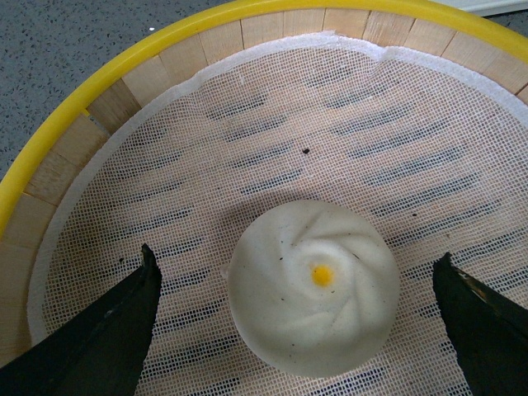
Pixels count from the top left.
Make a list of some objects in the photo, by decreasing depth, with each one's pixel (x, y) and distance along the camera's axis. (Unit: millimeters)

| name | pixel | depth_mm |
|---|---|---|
| white mesh steamer cloth | [429, 149] | 143 |
| round bamboo steamer basket | [31, 191] | 111 |
| white plastic object | [313, 286] | 92 |

